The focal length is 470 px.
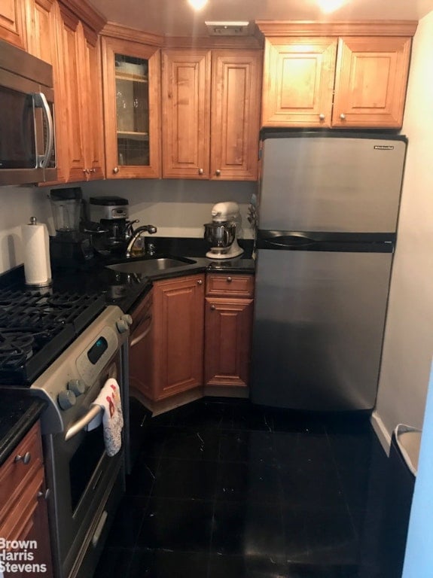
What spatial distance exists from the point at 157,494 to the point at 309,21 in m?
2.51

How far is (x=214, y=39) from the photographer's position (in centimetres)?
273

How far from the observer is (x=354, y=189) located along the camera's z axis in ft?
8.42

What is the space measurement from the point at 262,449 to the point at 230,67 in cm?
221

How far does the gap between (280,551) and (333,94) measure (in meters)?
2.28

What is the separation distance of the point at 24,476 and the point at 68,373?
327mm

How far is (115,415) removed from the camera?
167 cm

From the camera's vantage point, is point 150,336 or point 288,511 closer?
point 288,511

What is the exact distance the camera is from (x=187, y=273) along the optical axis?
2.75 meters

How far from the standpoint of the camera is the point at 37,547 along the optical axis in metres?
1.25

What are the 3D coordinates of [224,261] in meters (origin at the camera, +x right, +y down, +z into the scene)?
(0.05, -0.17, 2.97)

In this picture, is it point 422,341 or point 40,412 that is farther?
point 422,341

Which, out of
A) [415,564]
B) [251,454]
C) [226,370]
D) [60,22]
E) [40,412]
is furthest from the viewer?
[226,370]

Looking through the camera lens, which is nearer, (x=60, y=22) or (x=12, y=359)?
(x=12, y=359)

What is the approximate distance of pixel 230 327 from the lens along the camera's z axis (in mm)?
2920

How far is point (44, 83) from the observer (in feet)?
5.57

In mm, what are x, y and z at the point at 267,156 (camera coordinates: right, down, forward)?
(281, -729, 2570)

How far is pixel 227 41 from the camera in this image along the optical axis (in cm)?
273

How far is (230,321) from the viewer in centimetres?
291

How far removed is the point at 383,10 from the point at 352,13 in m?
0.15

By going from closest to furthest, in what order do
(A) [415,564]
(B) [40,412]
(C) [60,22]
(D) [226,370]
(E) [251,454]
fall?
1. (A) [415,564]
2. (B) [40,412]
3. (C) [60,22]
4. (E) [251,454]
5. (D) [226,370]

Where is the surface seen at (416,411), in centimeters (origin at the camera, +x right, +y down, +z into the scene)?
(97, 59, 226)

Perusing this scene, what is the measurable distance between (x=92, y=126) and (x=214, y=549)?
84.2 inches
